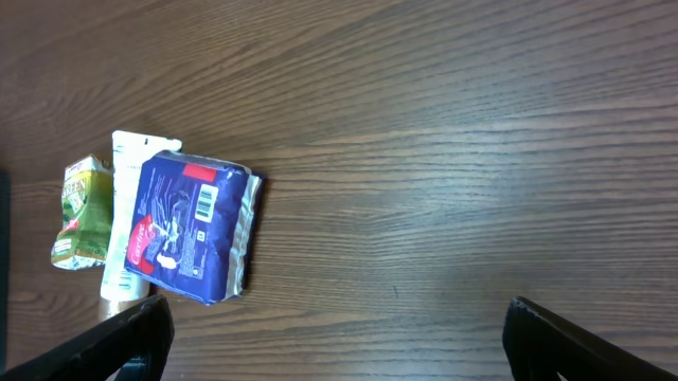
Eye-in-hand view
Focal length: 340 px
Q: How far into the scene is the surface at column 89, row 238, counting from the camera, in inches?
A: approx. 15.4 in
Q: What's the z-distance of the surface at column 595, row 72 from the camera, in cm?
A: approx. 25.6 cm
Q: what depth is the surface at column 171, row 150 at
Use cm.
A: approx. 39.6 cm
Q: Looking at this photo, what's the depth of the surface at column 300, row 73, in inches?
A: approx. 13.8 in
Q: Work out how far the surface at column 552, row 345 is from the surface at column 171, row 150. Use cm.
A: approx. 40.8 cm
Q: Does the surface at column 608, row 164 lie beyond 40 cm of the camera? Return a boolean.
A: false
